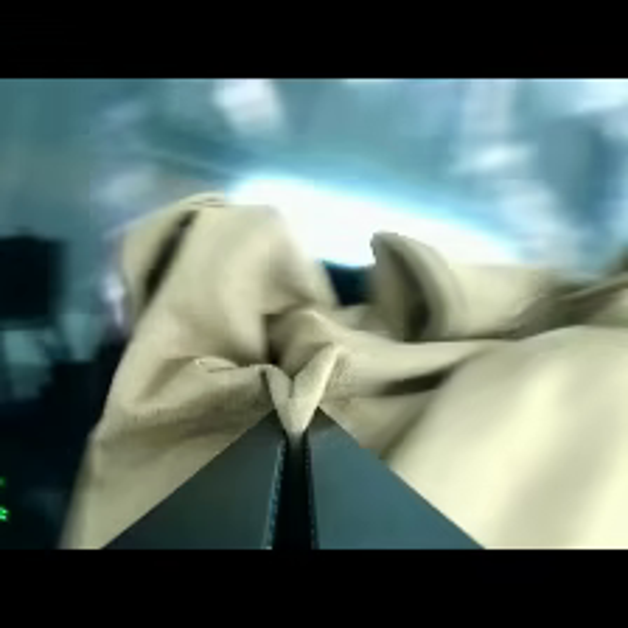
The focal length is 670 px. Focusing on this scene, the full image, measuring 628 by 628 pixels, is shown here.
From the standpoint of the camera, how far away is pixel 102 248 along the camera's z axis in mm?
202

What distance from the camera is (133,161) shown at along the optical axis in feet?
0.67

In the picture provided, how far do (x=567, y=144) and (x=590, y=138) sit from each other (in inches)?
0.45

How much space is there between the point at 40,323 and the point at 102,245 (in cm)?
2.9

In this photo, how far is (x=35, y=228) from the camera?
19.6 cm

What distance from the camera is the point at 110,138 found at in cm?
20.2

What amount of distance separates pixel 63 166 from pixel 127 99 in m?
0.03

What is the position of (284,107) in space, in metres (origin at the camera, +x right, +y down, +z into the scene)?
(-0.003, -0.071, 0.221)

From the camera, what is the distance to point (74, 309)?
0.658 ft

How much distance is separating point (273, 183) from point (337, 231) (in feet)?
0.09

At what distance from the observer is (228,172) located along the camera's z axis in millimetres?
214

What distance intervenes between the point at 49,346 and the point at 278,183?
8.8 cm

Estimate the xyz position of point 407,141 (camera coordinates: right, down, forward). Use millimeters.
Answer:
(40, -64, 236)

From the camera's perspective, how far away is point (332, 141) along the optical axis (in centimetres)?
22.6

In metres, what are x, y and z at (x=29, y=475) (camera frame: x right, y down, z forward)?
(-0.078, 0.045, 0.199)

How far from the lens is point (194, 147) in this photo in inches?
8.28

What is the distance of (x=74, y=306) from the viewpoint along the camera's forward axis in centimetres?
20.0
